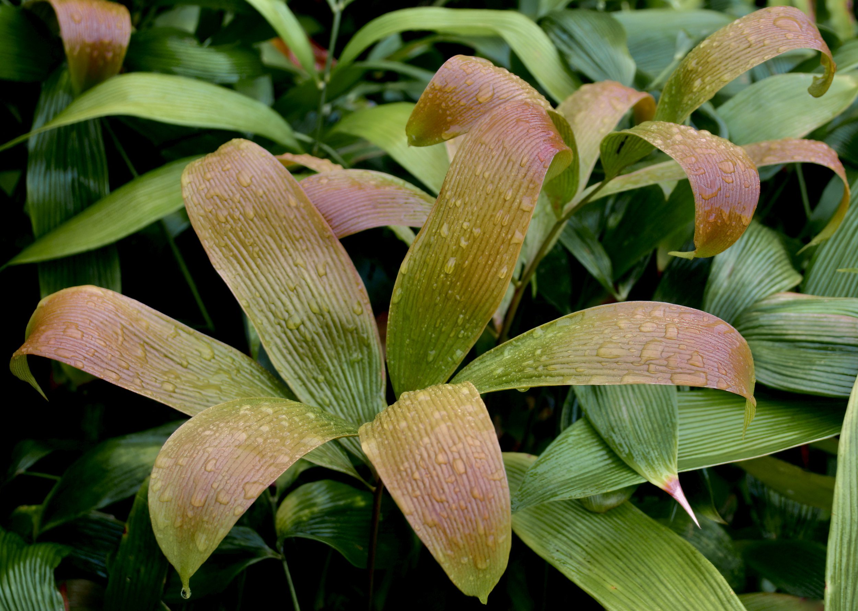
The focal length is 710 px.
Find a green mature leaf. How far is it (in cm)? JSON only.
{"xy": [695, 447], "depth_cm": 30.7}
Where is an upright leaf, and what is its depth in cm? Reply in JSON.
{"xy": [287, 276], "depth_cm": 29.4}
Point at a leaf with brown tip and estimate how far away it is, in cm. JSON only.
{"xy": [620, 350], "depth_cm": 24.8}
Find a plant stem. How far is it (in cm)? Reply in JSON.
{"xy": [539, 260], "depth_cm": 36.1}
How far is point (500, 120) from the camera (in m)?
0.266
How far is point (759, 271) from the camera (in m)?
0.371
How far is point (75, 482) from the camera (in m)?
0.355
